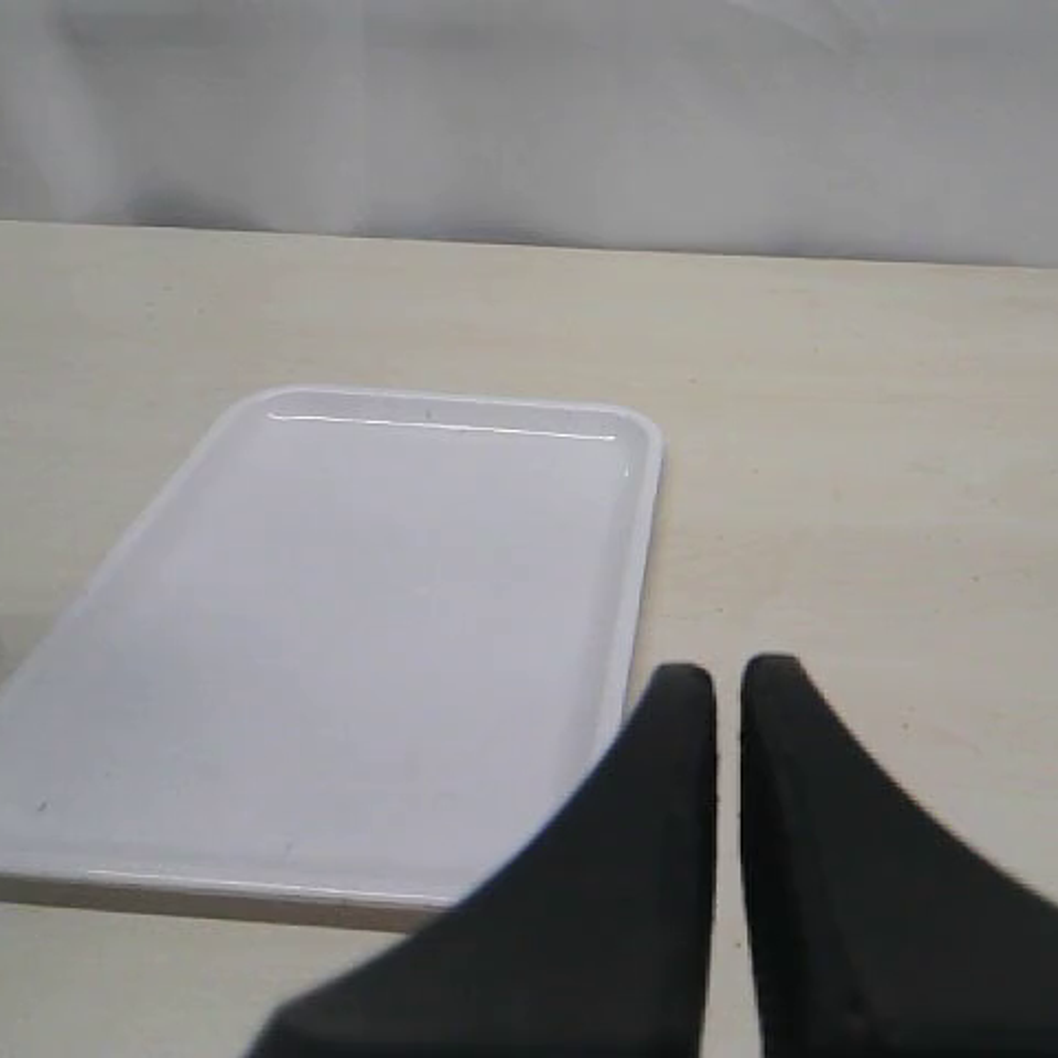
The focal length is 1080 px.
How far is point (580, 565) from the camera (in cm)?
45.5
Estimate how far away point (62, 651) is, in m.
0.393
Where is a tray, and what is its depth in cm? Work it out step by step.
Pixel: (338, 673)
Edge pixels: (57, 625), (629, 667)
Span in pixels = √((629 − 57)² + (667 − 625)²) = 574 px
True span ≈ 21.0 cm
Distance from the camera = focal length × true span / span in pixels = 1080 × 21.0 / 574 = 39.5 cm
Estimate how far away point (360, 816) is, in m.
0.347
